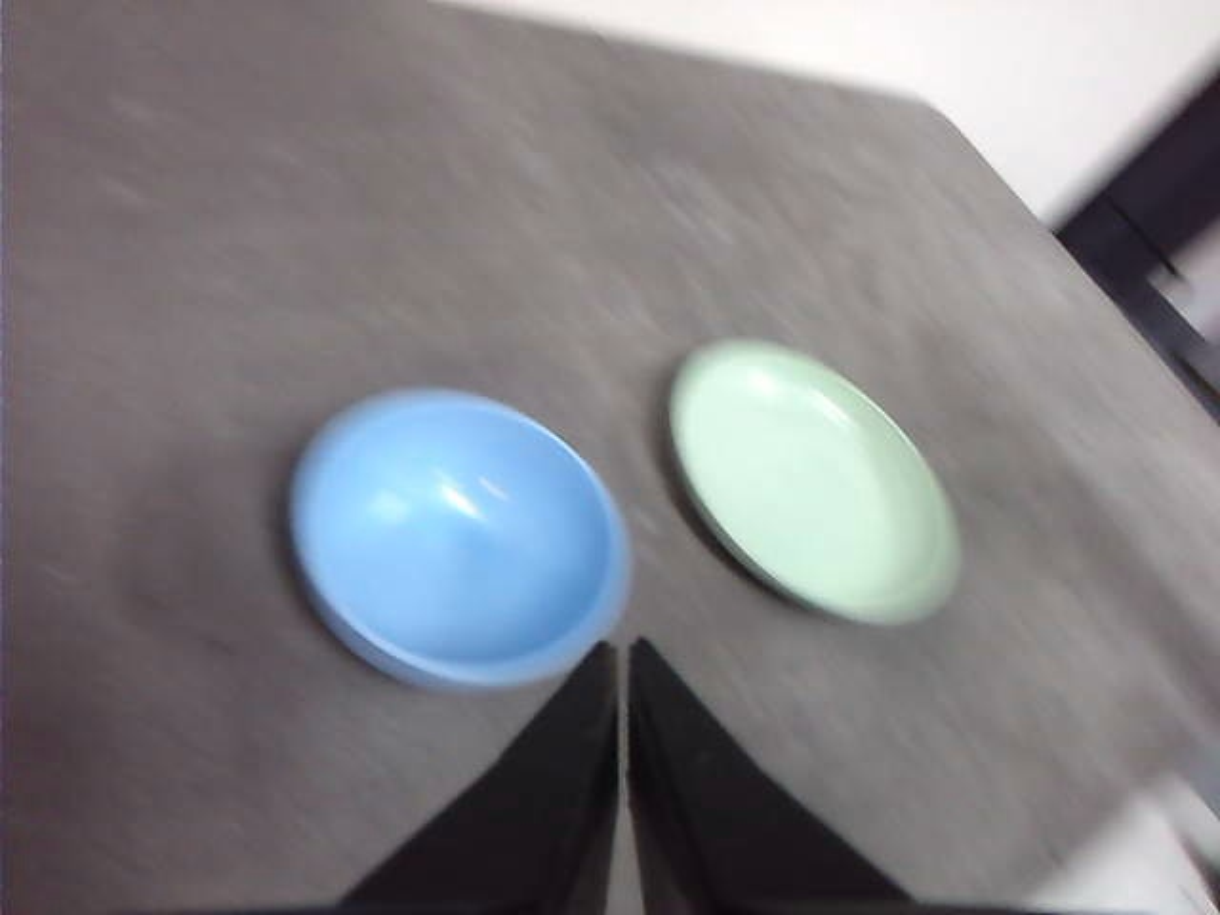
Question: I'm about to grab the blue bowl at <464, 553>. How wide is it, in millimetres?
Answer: It measures about 144 millimetres.

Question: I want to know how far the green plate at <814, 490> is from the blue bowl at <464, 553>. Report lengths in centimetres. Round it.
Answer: Around 25 centimetres, point to point.

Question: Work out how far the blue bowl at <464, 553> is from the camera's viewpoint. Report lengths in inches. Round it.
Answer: 16 inches or so.

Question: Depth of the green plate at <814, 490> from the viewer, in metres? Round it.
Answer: Around 0.55 metres.

